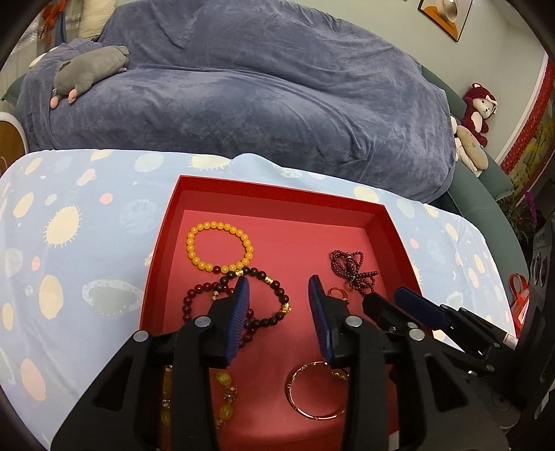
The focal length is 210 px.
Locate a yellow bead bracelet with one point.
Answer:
(219, 246)

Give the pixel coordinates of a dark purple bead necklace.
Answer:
(350, 267)

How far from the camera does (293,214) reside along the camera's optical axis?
9.61 inches

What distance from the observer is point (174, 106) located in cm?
54.8

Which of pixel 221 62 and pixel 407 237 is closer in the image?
pixel 407 237

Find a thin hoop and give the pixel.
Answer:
(312,389)

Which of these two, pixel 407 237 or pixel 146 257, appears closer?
pixel 146 257

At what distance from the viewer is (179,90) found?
1.858ft

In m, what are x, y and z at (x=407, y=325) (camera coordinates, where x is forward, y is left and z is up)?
(0.095, -0.074, -0.057)

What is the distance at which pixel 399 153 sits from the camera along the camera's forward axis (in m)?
0.75

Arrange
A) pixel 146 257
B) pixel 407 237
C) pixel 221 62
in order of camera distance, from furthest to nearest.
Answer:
pixel 221 62, pixel 407 237, pixel 146 257

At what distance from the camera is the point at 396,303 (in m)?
0.16

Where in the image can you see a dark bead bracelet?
[278, 295]

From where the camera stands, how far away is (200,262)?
0.19 m

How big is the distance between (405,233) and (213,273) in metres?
0.29

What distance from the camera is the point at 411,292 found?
0.486 ft

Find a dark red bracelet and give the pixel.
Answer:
(192, 293)

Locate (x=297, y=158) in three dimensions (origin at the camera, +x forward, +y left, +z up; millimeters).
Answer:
(733, -68, 240)

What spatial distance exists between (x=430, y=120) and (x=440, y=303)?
112.3 centimetres

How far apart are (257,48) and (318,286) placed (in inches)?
42.58

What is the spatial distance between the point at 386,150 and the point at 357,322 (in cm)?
84.2

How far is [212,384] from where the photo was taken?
0.412ft

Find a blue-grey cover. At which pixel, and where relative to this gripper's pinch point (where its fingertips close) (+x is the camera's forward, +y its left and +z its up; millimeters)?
[243,87], offset (512, 123, 529)
